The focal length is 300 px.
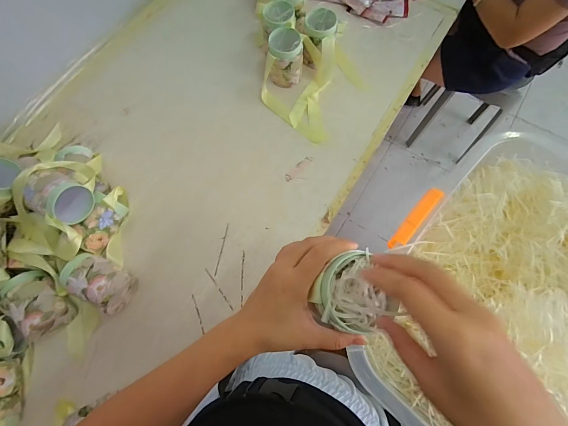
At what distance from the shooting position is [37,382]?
0.504m

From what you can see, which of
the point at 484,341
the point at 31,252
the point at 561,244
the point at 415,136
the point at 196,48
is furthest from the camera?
the point at 415,136

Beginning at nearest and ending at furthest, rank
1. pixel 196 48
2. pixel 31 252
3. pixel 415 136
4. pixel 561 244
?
pixel 561 244
pixel 31 252
pixel 196 48
pixel 415 136

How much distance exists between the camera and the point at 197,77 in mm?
717

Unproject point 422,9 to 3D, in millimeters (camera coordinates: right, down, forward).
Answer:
(340, -498, 734)

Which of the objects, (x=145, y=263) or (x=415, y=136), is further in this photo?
(x=415, y=136)

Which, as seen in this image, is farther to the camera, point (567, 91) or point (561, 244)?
point (567, 91)

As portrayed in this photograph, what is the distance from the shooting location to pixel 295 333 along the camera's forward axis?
0.268 metres

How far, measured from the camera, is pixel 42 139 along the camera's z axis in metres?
0.649

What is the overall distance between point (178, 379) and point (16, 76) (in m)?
0.779

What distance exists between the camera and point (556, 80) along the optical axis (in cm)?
149.1

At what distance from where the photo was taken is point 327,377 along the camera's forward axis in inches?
15.37

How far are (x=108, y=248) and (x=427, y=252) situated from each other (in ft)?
1.861

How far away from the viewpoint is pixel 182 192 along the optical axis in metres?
0.592

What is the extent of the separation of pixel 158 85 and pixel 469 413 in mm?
778

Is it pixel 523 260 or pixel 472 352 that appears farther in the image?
pixel 523 260

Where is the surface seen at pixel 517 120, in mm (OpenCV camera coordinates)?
(1103, -436, 1416)

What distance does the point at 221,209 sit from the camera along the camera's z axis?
0.585 metres

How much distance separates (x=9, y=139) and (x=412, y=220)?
0.832m

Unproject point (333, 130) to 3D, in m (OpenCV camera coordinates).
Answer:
(0.107, -0.175, 0.638)

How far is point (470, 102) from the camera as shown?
1.469 metres

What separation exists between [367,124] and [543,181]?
31.8 cm

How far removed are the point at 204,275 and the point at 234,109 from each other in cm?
37.2
